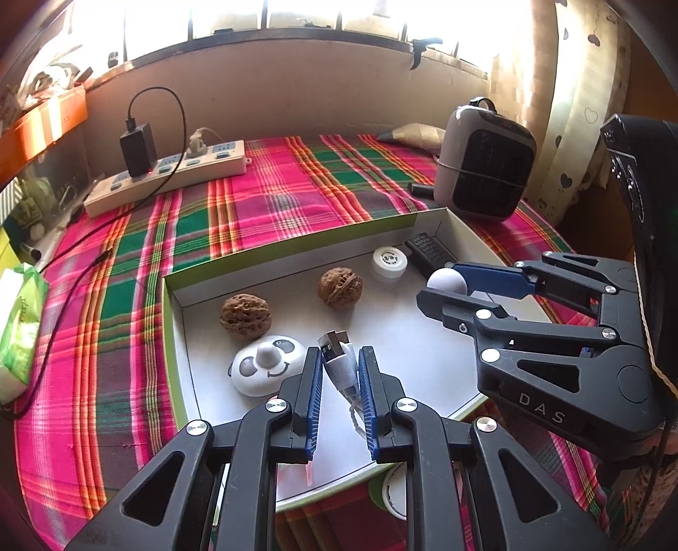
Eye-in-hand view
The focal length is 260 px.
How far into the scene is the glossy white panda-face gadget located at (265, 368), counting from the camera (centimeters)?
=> 12.7
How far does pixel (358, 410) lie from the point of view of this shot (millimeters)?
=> 115
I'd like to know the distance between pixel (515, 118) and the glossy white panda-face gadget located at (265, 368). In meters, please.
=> 0.604
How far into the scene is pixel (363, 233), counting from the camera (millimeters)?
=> 200
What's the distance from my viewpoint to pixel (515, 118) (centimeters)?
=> 36.2
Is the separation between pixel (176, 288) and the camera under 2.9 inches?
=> no
